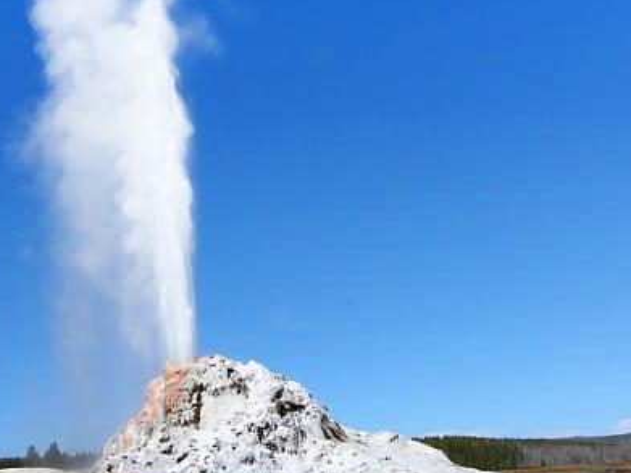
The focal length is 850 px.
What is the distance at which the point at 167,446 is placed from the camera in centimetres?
7424

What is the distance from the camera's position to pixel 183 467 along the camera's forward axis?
69856 mm

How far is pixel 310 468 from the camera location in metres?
68.3

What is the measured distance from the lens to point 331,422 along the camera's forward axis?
7917 cm

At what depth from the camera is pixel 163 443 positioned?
247 ft

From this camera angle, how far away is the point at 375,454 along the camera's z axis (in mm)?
71395

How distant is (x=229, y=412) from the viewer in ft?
256

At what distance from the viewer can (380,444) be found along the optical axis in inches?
3021
